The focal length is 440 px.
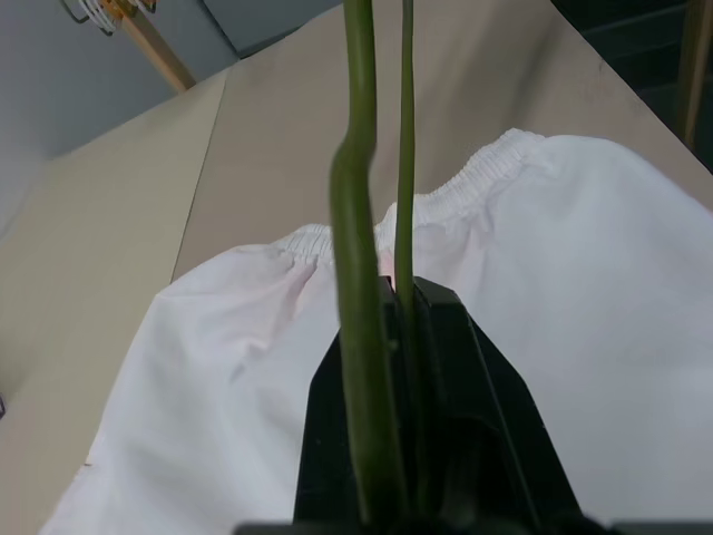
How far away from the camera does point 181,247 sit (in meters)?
0.422

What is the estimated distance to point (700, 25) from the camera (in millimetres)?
676

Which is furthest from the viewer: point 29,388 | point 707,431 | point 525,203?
point 29,388

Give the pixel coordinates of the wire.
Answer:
[357, 222]

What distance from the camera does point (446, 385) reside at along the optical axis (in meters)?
0.064

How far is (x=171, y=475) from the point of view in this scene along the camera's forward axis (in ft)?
0.785

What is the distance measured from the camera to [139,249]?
0.455 metres

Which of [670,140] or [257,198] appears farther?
[257,198]

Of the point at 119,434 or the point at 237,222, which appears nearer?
the point at 119,434

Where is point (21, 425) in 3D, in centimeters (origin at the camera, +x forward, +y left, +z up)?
(36.8, 28.5, -13.3)

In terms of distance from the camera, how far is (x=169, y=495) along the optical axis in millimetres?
232

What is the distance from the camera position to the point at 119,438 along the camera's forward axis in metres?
0.270

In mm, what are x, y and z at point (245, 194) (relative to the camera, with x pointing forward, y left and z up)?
(428, 108, 73)

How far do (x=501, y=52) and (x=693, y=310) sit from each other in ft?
0.973

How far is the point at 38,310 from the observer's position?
47.6 centimetres

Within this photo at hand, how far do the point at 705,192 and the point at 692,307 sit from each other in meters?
0.091

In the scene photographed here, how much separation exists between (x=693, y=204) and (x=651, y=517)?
12.3 cm

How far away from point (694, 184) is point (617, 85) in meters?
0.108
